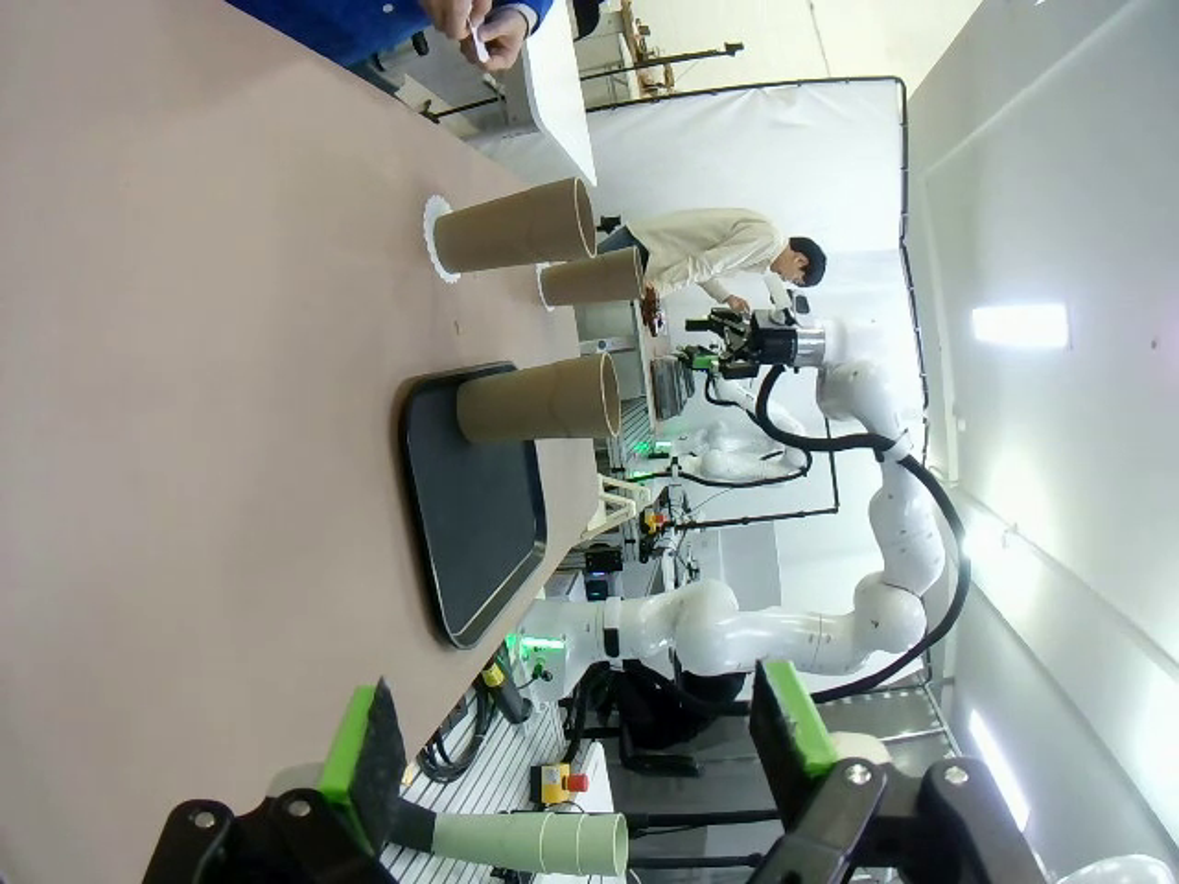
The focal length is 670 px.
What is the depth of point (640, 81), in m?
3.93
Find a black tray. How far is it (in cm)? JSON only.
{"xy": [476, 496], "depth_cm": 70.7}
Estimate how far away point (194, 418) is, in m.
0.33
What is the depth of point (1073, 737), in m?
2.19
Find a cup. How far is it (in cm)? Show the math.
Pixel: (559, 400)
Edge pixels: (537, 368), (540, 438)
Size in the image = √((540 − 537)² + (438 − 368)²) = 70 px
True size ≈ 6.9 cm
Depth = focal length × true size / size in the image = 670 × 6.9 / 70 = 66.0 cm
